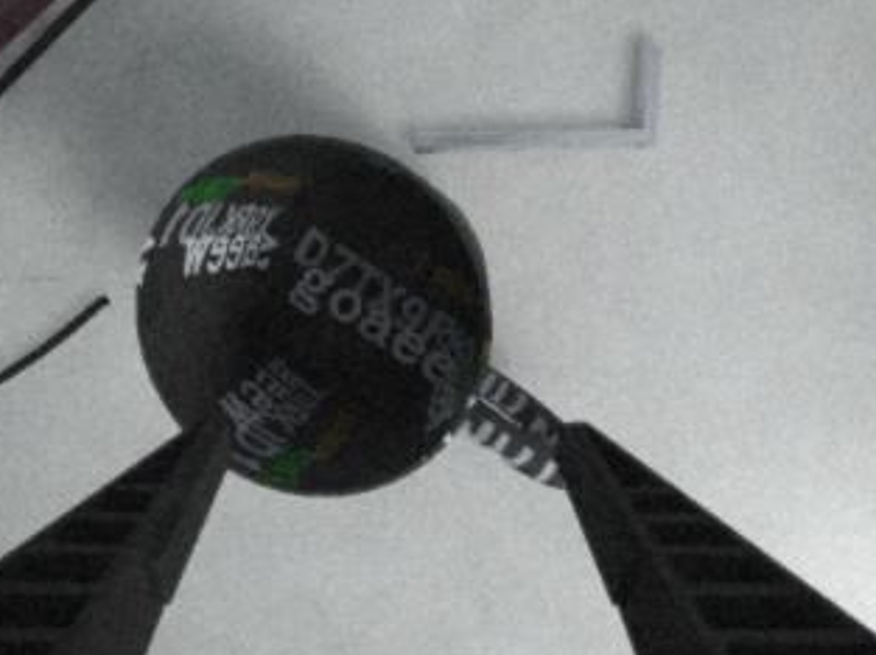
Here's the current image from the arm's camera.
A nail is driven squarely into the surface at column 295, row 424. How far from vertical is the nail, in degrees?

89

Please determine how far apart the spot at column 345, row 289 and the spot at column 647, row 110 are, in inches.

4.2

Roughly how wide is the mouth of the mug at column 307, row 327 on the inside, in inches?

3.2

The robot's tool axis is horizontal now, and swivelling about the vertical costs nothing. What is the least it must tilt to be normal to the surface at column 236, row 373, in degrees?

1

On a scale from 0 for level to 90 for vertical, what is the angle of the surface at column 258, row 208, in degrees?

89

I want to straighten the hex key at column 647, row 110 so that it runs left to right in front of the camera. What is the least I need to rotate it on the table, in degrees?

0

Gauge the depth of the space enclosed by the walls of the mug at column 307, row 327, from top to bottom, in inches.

2.7

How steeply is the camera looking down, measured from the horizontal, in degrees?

79

